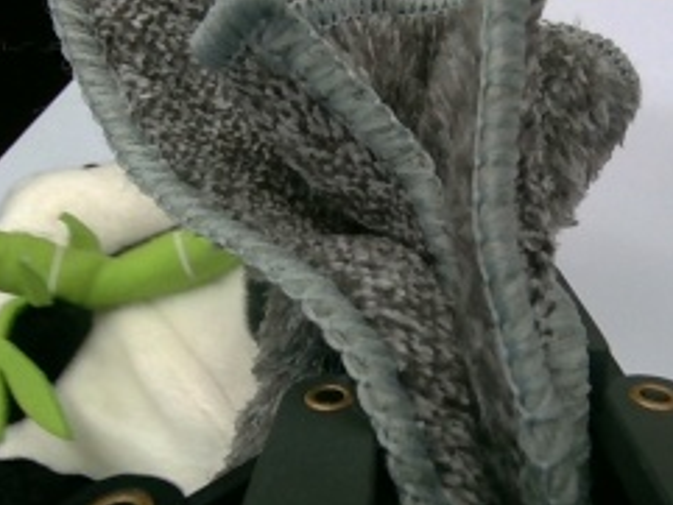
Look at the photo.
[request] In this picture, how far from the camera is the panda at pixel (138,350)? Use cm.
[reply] 17.9 cm
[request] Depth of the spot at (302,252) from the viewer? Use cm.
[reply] 8.6 cm
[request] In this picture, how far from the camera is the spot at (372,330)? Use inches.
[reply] 3.0 in
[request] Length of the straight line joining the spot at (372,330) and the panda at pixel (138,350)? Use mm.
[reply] 120 mm
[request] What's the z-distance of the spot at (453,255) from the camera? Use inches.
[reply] 3.1 in
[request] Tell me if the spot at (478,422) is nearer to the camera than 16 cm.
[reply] yes
